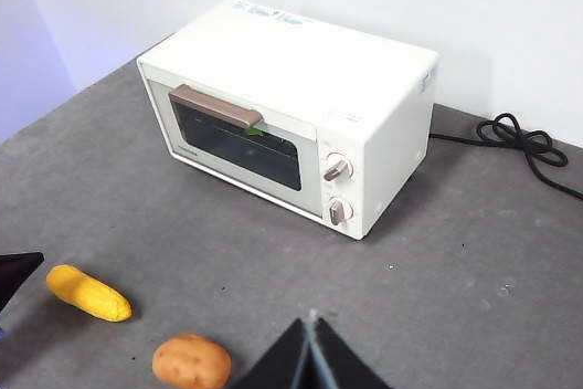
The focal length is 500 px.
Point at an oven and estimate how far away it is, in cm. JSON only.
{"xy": [303, 80], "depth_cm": 62.8}
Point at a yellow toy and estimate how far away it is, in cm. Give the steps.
Position in the image: (87, 292)
Edges: (81, 310), (97, 280)
Apparent size = √((97 − 81)² + (310 − 280)²) = 34 px
Real size ≈ 4.2 cm
Distance = focal length × real size / apparent size = 500 × 4.2 / 34 = 61.8 cm
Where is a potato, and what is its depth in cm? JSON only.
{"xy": [193, 364], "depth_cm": 54.7}
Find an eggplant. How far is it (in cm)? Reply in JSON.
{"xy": [252, 130], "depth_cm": 64.9}
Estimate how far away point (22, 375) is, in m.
0.603
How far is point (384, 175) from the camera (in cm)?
65.8
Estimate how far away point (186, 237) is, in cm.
73.3
